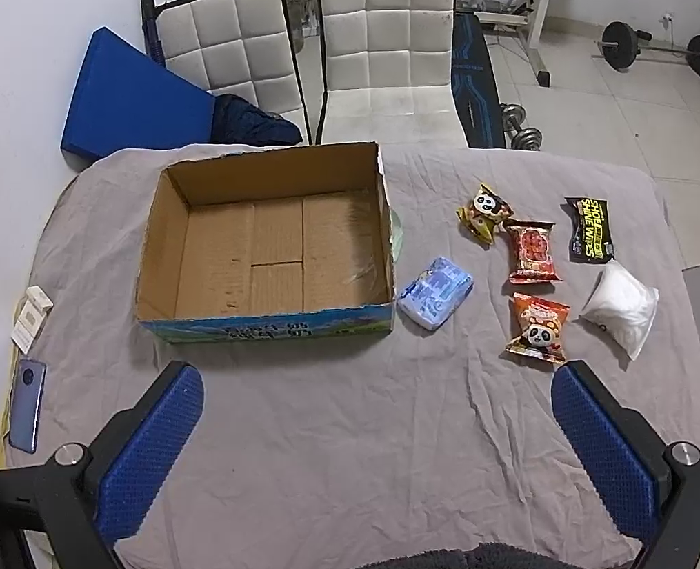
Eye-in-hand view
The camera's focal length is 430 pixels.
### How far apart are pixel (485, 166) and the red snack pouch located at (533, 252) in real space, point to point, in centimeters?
18.5 centimeters.

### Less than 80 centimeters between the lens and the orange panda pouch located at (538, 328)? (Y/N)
Y.

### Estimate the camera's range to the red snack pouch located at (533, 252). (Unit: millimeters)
587 millimeters.

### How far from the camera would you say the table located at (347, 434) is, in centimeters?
51.8 centimeters.

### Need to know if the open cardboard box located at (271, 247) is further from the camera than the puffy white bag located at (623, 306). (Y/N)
Y.

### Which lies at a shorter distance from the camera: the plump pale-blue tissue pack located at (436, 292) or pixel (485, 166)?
The plump pale-blue tissue pack located at (436, 292).

